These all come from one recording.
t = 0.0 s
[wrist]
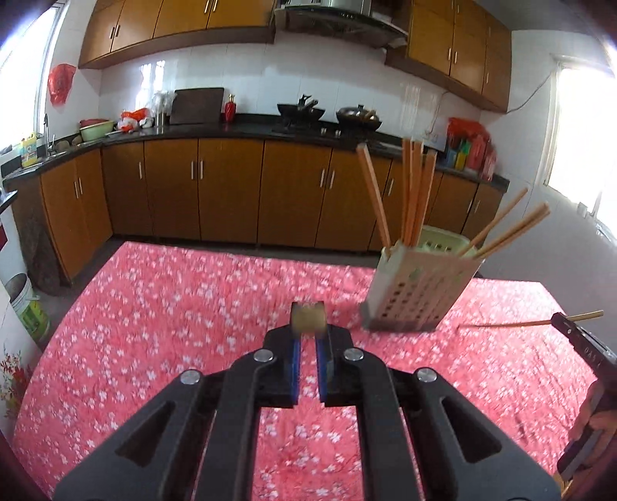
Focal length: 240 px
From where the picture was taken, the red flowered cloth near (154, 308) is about 27.1 centimetres away.
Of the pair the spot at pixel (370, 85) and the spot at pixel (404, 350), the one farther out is the spot at pixel (370, 85).
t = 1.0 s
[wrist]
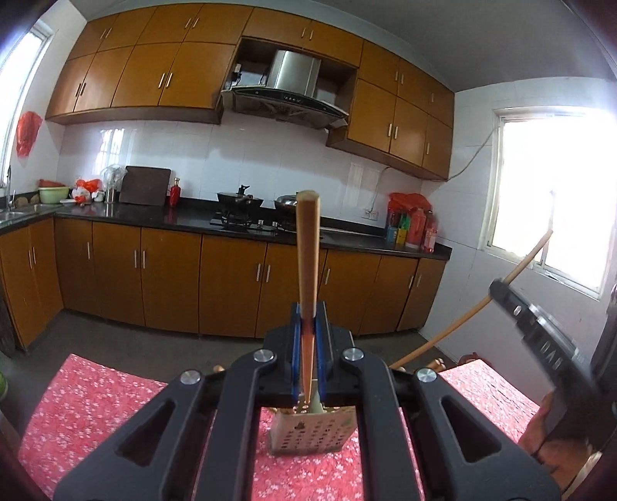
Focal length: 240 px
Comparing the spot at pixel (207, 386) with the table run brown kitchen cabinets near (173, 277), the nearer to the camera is the spot at pixel (207, 386).
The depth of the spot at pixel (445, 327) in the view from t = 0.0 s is 32.9 centimetres.
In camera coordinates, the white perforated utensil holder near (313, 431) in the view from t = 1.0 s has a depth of 26.5 centimetres.
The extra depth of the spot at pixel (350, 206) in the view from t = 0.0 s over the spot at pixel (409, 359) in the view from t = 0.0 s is 114.7 centimetres.
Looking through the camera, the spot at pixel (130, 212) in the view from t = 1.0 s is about 117.9 centimetres away.
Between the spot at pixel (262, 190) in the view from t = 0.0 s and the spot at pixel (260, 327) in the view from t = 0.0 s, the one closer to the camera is the spot at pixel (260, 327) in the view from t = 0.0 s.
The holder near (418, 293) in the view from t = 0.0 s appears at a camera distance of 27.3 centimetres.
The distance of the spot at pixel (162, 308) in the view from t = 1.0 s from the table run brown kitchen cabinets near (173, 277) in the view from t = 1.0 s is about 23.3 centimetres.
